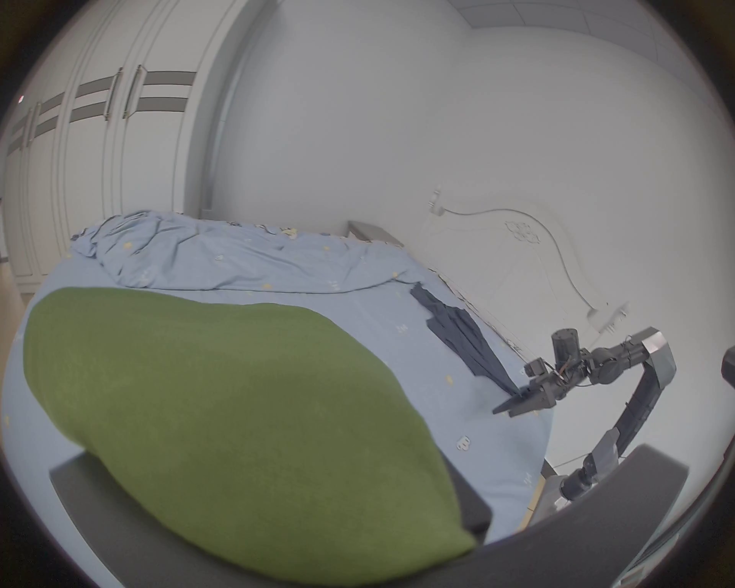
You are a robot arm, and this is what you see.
depth to the surface at (404, 355): 58.5 cm.
the surface at (485, 404) depth (from camera): 52.5 cm.
depth reading for the surface at (415, 270): 111.6 cm.
sensor-to-surface at (438, 237) distance: 137.0 cm.
